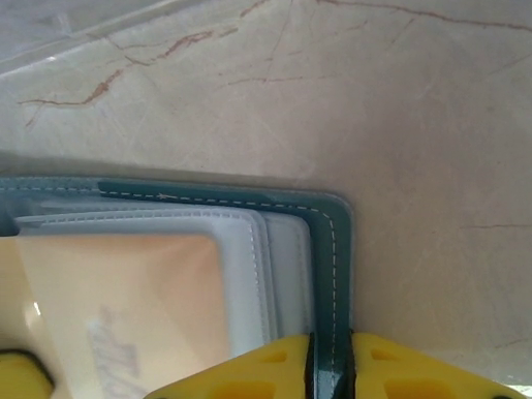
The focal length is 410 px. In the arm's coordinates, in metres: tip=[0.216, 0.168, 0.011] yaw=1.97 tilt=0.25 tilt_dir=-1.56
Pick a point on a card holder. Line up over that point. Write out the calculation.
Card holder: pixel (329, 252)
Where the gripper would land: (331, 347)
Error right in the image: about -0.001 m
Error up in the image: about 0.024 m
Image right, in the arm's axes = (cos(yaw), sin(yaw)) = (cos(1.97), sin(1.97)) = (-0.389, 0.921)
Image up, in the arm's axes = (-sin(yaw), cos(yaw)) = (-0.921, -0.389)
Move = error right * image right + error up * image up = -0.001 * (-0.389, 0.921) + 0.024 * (-0.921, -0.389) = (-0.022, -0.010) m
Goal = tip + move = (0.216, 0.168) + (-0.022, -0.010) = (0.194, 0.158) m
Length of the move = sqrt((-0.022)^2 + (-0.010)^2) = 0.024 m
Lined up to begin with (within 0.02 m)? 0.024 >= 0.02, so no
